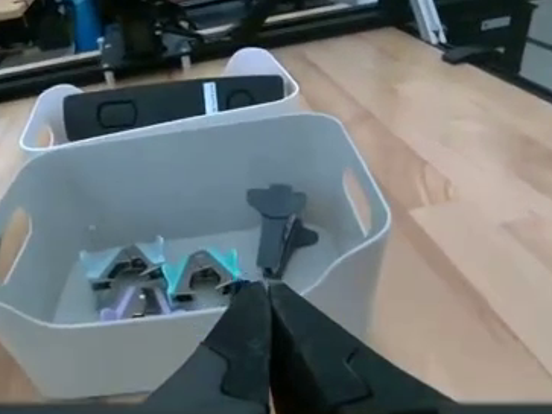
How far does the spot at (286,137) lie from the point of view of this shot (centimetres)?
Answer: 31.4 centimetres
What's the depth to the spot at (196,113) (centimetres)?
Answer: 36.7 centimetres
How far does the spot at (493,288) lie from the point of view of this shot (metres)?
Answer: 0.283 metres
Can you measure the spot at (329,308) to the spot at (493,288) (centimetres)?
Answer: 11.7 centimetres
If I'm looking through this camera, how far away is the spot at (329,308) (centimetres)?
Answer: 21.6 centimetres
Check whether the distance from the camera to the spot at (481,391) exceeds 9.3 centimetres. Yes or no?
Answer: yes
